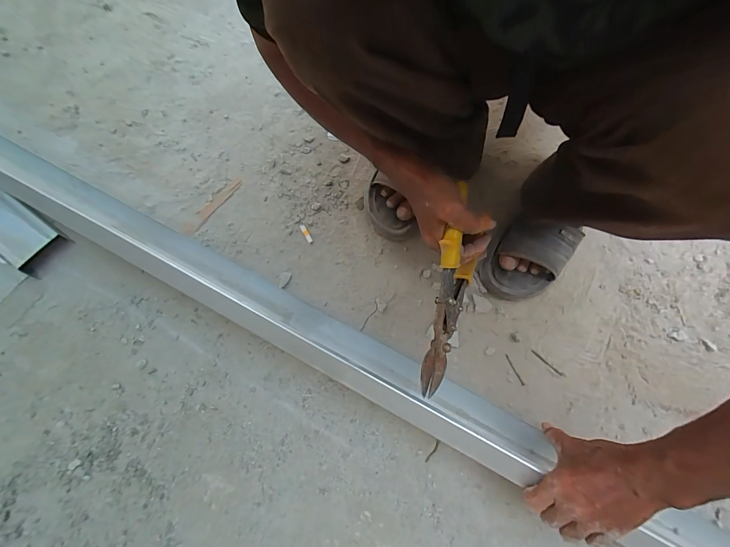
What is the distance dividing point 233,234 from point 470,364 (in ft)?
1.434

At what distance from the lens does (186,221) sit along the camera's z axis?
0.558m

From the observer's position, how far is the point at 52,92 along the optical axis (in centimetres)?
65.4

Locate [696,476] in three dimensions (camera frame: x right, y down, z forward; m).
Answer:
(0.269, 0.164, 0.264)

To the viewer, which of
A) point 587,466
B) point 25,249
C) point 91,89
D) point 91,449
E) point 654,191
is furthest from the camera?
point 91,89

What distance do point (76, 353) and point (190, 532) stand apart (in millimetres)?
312

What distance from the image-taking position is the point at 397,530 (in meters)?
0.426

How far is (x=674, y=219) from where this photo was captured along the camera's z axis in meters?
0.205

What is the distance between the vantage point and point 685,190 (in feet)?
0.593

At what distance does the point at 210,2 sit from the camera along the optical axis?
730 mm

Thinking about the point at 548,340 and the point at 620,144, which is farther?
the point at 548,340

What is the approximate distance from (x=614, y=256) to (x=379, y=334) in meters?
0.412

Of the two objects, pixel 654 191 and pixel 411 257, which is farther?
pixel 411 257

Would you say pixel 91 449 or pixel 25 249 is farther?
pixel 25 249

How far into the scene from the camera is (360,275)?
0.531m

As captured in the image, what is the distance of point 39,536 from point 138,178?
1.800 feet

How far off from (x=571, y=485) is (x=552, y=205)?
313 mm

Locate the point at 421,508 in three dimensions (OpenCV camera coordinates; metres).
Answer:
(0.074, 0.311, 0.434)

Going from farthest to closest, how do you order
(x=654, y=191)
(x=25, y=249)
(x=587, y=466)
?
(x=25, y=249), (x=587, y=466), (x=654, y=191)

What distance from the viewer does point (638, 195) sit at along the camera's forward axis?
22.0cm

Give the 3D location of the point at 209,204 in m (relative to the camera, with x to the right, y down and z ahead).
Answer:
(-0.273, -0.122, 0.575)

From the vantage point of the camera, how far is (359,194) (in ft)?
1.881

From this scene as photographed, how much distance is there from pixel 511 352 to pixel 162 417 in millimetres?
524
